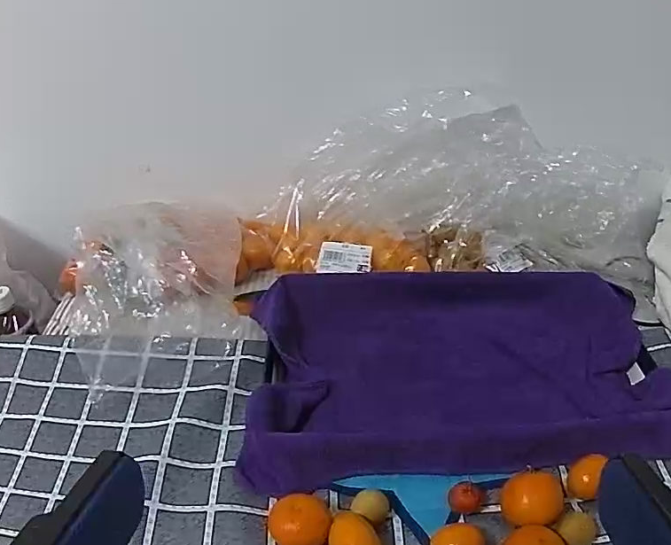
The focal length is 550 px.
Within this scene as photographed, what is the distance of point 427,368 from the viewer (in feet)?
1.507

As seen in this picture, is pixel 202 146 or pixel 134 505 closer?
pixel 134 505

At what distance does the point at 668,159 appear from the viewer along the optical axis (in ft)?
2.094

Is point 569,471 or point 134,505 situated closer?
point 134,505

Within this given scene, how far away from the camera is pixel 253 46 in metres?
0.575

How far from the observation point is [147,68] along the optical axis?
1.908ft

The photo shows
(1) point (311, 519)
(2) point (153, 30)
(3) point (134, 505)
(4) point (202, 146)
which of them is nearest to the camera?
(3) point (134, 505)

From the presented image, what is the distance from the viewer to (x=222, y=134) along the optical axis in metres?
0.624

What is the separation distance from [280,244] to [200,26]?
26.9cm

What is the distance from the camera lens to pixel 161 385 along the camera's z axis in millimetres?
447

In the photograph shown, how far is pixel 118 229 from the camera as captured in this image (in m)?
0.527

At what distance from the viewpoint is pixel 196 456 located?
1.256 feet

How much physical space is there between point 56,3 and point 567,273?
0.657 meters

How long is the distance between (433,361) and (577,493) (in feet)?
0.581

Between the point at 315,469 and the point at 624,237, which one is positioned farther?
the point at 624,237

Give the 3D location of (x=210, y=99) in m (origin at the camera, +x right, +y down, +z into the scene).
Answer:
(-0.147, -0.202, 0.603)

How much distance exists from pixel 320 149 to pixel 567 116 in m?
0.310

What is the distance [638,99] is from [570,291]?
0.300 meters

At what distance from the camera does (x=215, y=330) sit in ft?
1.664

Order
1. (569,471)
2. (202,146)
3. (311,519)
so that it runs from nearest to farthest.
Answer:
1. (311,519)
2. (569,471)
3. (202,146)

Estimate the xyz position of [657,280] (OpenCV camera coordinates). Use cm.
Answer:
(35.4, 0.5, 52.6)

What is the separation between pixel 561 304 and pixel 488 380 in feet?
0.446

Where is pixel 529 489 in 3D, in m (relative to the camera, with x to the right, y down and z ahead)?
(0.123, 0.139, 0.313)
